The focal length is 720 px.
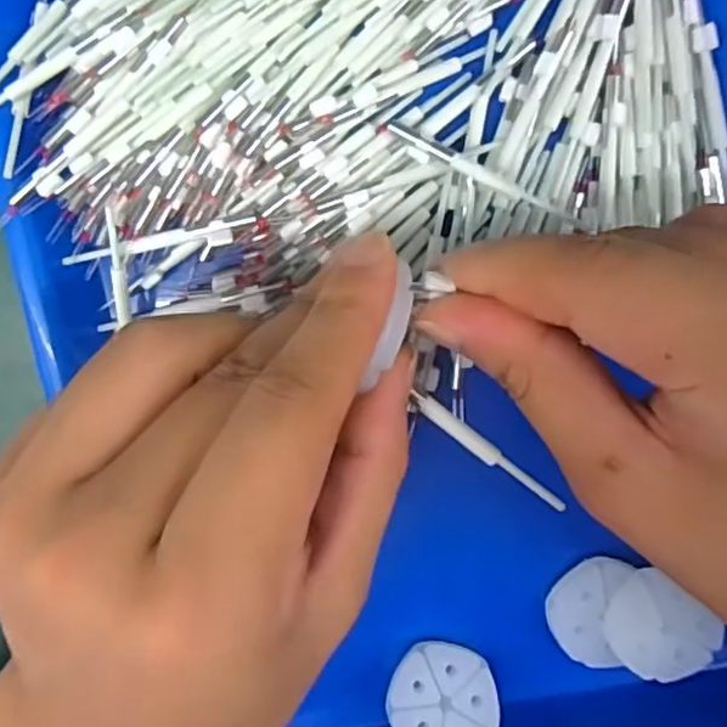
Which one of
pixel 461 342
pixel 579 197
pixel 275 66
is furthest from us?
pixel 579 197

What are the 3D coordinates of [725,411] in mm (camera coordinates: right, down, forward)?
(66, 8, 142)

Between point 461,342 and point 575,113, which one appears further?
point 575,113

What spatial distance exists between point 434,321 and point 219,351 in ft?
0.175

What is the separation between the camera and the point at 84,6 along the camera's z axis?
0.209m

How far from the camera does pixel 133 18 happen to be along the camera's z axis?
20.4 centimetres

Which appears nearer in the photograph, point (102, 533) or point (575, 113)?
point (102, 533)

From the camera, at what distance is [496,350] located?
17.6cm

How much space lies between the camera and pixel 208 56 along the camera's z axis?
21.7cm

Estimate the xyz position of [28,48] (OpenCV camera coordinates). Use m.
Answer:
(-0.105, -0.099, 0.209)

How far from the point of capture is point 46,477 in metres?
0.147

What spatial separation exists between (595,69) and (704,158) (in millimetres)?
46

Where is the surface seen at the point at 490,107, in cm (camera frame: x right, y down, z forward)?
(4.2, -8.6, 23.8)

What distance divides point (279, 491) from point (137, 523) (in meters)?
0.028

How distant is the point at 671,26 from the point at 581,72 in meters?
0.029

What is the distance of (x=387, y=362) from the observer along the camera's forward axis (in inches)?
6.83

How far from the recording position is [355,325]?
0.517 ft

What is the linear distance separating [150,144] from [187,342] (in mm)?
86

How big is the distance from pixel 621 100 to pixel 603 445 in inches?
4.99

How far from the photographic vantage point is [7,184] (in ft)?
0.692

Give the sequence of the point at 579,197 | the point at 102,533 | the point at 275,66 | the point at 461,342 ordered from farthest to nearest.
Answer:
the point at 579,197
the point at 275,66
the point at 461,342
the point at 102,533

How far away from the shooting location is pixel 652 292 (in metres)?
0.145

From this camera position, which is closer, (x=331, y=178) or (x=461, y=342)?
(x=461, y=342)
